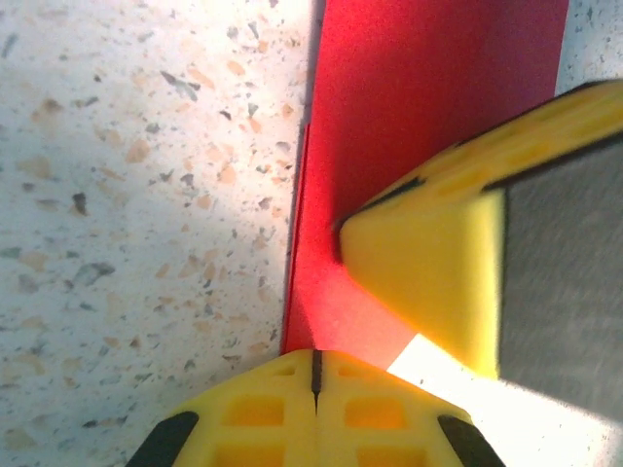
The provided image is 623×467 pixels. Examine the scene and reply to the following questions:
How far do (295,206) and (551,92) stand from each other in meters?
0.106

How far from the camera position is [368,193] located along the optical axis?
9.3 centimetres

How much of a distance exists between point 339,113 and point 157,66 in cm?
3.8

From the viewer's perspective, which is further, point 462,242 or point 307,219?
point 307,219

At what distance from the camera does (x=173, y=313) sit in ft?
0.240

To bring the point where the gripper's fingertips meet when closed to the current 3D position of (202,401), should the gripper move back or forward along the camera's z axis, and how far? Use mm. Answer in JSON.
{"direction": "back", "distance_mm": 26}

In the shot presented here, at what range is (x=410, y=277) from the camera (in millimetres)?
74

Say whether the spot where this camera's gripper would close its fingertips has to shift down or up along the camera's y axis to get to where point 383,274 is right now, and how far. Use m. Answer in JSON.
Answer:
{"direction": "up", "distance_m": 0.025}

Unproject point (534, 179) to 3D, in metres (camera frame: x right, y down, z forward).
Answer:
(0.032, -0.008, 0.054)

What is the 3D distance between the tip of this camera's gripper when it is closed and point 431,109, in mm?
73

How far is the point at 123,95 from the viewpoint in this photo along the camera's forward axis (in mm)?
61

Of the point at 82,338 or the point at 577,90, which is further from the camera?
the point at 577,90

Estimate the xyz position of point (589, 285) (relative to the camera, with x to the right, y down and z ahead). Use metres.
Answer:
(0.042, 0.008, 0.057)

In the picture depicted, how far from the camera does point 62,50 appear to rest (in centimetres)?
5.6

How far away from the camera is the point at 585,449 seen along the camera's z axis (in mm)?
233

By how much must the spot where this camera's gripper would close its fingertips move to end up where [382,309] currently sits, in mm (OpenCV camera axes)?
(18, -13, 11)

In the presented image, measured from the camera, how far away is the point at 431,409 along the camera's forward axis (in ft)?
0.212

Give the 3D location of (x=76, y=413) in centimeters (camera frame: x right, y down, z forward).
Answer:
(-4.2, 3.2, 6.7)

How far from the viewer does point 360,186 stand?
9.1 cm

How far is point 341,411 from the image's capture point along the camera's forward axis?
0.065 metres

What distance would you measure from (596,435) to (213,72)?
0.304 m

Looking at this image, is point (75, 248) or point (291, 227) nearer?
point (75, 248)

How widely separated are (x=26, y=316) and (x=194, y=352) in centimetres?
3.0
